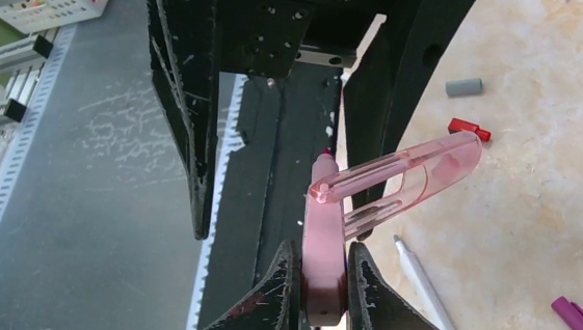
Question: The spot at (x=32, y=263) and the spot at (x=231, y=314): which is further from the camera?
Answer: spot at (x=32, y=263)

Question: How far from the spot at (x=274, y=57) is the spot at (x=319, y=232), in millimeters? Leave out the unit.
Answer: 94

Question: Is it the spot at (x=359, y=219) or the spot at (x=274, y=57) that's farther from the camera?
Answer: spot at (x=274, y=57)

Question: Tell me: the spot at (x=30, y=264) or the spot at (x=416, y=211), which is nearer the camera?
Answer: spot at (x=416, y=211)

